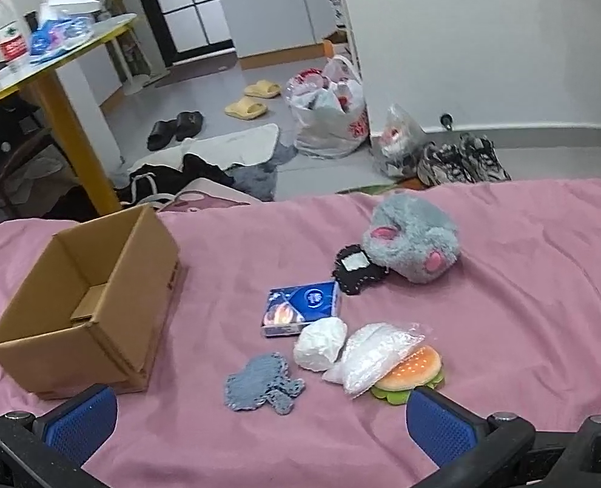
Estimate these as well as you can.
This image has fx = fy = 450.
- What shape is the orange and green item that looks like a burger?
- It is round, like a burger bun.
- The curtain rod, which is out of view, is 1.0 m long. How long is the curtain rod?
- 1.0 m
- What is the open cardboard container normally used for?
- It is normally used for storing or carrying things.
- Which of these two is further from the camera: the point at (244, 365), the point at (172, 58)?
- The point at (172, 58)
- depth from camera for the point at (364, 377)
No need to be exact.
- 33 centimeters
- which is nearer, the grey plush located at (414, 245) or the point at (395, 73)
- The grey plush located at (414, 245)
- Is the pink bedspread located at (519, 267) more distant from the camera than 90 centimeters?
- No
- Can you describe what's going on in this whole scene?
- A two-jawed gripper with blue pads is held over a pink cloth scattered with an open cardboard box, a fluffy grey-blue plush, a blue packet, a burger-shaped item and a few other small things. Behind it is a tiled floor with shoes, slippers and plastic bags, and a yellow-edged table stands on the left.
